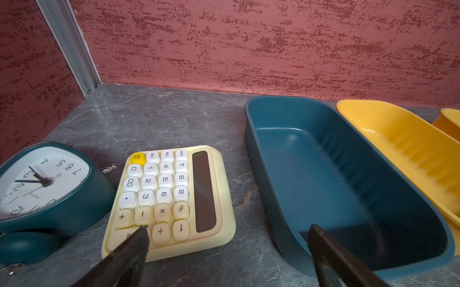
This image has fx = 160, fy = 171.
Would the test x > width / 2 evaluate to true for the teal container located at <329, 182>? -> yes
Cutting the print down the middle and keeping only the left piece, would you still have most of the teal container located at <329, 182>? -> no
